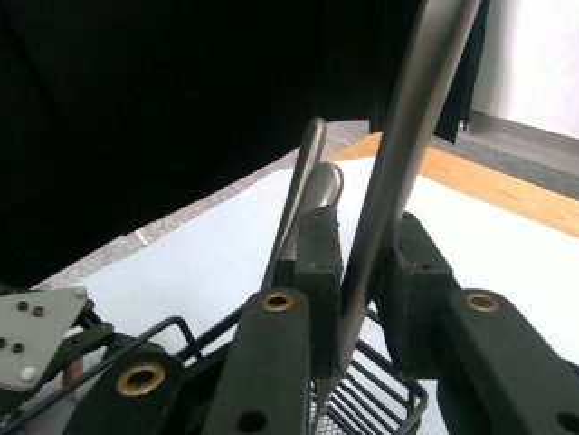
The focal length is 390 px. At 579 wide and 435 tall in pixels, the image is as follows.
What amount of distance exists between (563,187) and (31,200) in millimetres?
1732

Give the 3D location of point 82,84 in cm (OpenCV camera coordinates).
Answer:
(-50.0, -32.4, 99.4)

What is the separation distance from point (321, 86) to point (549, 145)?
1040mm

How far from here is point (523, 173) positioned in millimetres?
1525

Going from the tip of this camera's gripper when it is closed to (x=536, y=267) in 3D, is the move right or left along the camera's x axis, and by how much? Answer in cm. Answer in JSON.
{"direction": "right", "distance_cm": 19.8}

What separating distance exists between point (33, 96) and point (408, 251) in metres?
1.098

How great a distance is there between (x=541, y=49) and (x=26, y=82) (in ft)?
5.680

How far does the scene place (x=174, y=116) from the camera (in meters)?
1.169

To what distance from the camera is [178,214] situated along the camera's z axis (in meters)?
1.560

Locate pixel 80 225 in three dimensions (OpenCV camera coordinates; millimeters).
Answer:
(-570, 22, 1126)

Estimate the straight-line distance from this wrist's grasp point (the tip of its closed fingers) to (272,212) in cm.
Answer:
33.2

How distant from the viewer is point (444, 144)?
1.788 meters

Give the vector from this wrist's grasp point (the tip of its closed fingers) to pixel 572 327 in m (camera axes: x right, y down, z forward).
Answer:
(0.194, 0.076, 0.165)

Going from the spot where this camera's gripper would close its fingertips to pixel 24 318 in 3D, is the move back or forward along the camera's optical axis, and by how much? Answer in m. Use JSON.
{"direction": "forward", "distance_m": 0.094}

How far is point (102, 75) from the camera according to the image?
3.313ft

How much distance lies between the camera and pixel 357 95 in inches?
60.34

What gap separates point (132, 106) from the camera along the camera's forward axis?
42.67 inches

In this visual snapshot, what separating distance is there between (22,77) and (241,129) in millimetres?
601

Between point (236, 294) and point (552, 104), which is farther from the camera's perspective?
point (552, 104)

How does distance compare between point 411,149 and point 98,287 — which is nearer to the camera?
point 411,149

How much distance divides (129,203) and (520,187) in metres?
1.048

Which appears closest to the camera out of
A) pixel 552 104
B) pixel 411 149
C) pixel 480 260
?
pixel 411 149

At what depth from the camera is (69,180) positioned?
1062mm

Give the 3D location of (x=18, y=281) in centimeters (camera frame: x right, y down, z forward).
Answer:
(-70.2, 16.8, 108.1)

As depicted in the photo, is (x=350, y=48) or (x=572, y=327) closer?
(x=572, y=327)

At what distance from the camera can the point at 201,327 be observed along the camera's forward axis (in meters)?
0.332

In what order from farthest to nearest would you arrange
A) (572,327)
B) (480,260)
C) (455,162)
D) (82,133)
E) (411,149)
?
(82,133), (455,162), (480,260), (572,327), (411,149)
